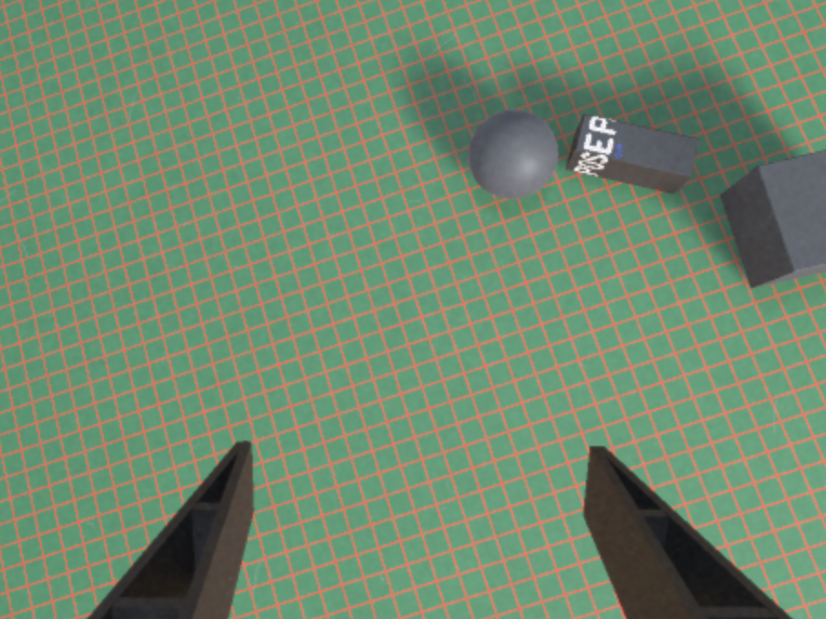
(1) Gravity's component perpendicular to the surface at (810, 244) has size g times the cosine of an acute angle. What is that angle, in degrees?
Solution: ~0°
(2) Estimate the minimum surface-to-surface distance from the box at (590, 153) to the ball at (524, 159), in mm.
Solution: ~7mm
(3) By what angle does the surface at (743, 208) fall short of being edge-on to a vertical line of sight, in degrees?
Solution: ~0°
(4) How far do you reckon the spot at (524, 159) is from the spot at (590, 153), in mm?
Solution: ~33mm
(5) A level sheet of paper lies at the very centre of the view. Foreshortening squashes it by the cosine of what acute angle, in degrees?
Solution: ~8°
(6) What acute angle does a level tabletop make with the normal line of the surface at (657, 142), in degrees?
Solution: ~90°
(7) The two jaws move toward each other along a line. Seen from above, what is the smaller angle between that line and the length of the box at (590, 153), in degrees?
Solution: ~15°
